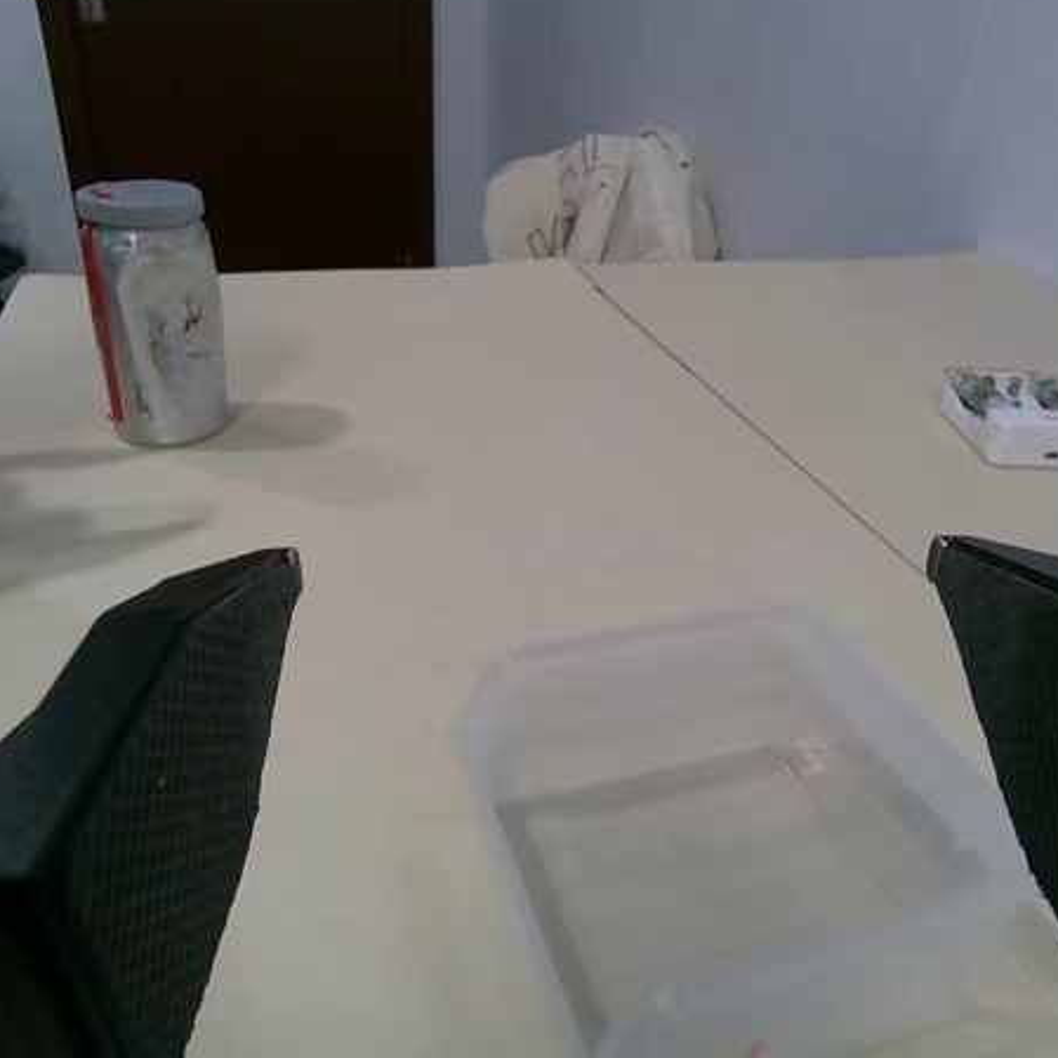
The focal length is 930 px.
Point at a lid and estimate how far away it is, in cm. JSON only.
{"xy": [142, 203], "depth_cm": 35.5}
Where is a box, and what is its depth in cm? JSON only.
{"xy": [755, 863], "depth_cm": 23.4}
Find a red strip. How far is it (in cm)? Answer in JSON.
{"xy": [88, 246], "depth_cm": 36.4}
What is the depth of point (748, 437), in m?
0.466
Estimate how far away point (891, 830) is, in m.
0.246
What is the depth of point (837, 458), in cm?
44.9
